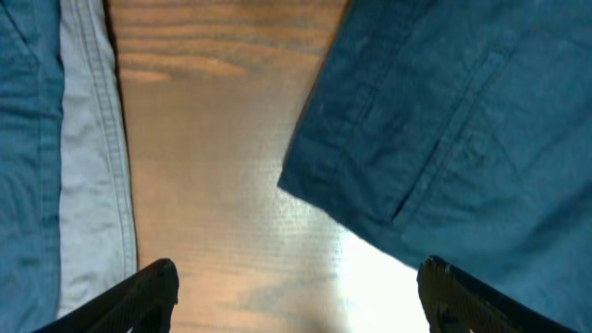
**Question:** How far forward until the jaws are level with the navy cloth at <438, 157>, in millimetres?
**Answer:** 136 mm.

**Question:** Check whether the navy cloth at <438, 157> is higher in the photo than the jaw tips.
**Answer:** Yes.

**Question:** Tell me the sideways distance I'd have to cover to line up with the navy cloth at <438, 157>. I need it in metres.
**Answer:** Right 0.107 m.

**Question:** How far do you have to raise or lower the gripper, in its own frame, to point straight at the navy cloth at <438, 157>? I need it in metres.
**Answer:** Down 0.021 m.

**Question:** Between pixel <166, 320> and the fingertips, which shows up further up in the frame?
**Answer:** The fingertips.

